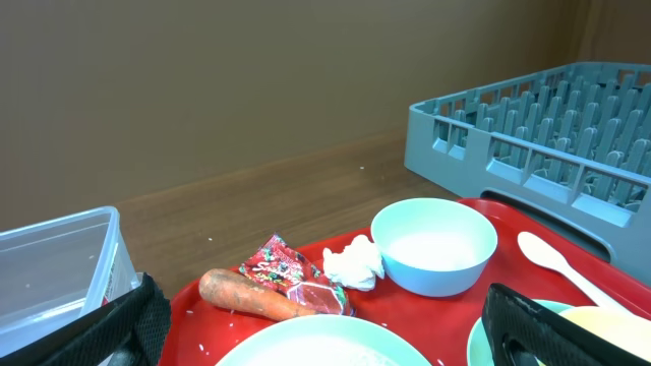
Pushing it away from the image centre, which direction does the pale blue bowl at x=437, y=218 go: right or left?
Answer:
Right
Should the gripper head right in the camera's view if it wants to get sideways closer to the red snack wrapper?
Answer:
No
